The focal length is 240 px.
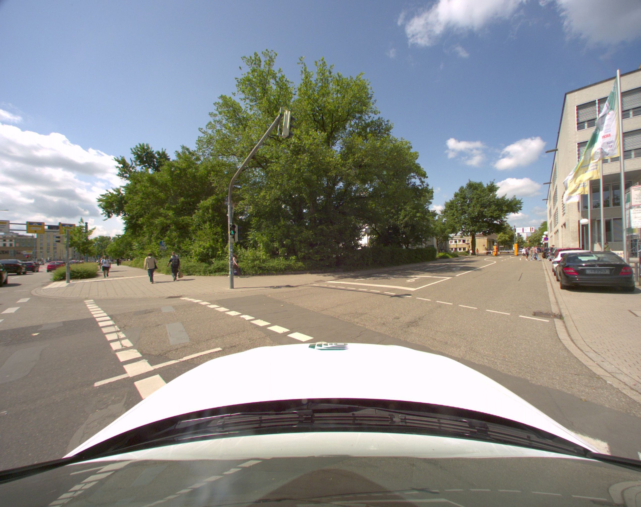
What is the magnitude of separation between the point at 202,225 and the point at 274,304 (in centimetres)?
1618

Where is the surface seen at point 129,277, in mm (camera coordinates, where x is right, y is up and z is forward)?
(-14908, -1903, 18328)

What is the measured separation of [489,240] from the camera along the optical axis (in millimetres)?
77469

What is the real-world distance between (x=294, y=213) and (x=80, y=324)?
54.5ft

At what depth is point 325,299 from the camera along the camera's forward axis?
26.3 feet

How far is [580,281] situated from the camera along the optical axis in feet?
27.7

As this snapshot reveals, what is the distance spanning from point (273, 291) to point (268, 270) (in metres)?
7.48

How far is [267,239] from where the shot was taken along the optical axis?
1871cm

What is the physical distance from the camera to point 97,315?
6.51m

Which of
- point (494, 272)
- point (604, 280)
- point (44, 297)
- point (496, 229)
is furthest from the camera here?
point (496, 229)

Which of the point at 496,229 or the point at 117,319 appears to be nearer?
the point at 117,319

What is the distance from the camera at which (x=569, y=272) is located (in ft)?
28.6

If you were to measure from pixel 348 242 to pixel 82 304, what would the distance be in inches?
631

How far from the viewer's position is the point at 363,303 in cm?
728

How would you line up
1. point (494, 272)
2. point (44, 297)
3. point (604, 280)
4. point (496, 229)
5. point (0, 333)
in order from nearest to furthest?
point (0, 333), point (604, 280), point (44, 297), point (494, 272), point (496, 229)

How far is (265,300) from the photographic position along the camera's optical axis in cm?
806

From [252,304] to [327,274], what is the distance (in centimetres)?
1047

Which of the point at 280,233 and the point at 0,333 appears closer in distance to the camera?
the point at 0,333

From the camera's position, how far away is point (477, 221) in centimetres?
5972

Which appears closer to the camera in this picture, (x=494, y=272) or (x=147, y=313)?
(x=147, y=313)

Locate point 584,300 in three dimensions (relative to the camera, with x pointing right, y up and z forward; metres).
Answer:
(7.72, -1.41, 7.14)

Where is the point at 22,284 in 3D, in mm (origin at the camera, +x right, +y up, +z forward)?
(-20745, -2181, 16439)

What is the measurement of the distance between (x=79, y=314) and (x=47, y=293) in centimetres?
815
